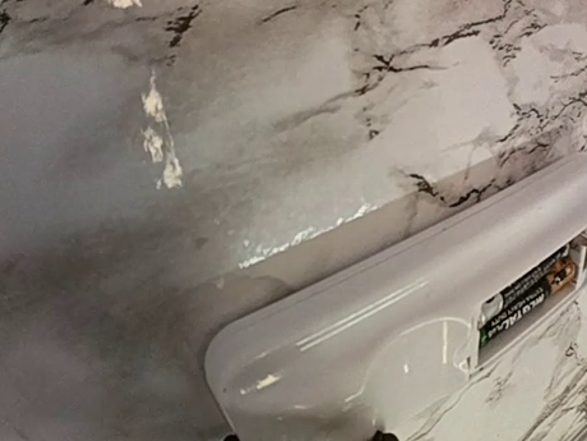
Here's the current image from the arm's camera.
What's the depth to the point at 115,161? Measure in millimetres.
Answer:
68 millimetres
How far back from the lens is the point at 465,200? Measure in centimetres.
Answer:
10.6 centimetres
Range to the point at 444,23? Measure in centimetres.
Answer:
8.6 centimetres
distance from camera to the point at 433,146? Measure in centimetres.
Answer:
9.5 centimetres
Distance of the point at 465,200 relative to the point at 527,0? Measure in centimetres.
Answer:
5.8 centimetres
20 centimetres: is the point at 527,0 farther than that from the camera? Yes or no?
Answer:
No
